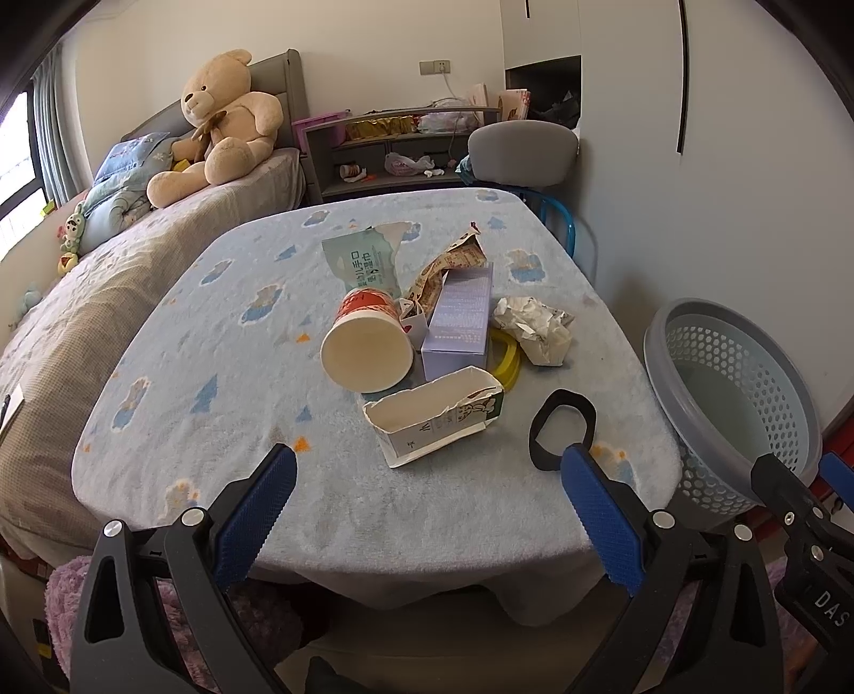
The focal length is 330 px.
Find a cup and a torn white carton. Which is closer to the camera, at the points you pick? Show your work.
Cup: at (366, 350), depth ~ 24.6 cm
Torn white carton: at (413, 423), depth ~ 19.6 cm
Comparison: 19.6 < 24.6
Closer: torn white carton
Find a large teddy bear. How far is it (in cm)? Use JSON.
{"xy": [235, 119], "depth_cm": 103.5}
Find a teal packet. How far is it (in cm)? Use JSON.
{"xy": [360, 259], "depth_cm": 27.3}
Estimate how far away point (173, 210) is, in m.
0.791
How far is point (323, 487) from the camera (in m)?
0.215
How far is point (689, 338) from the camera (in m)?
0.325
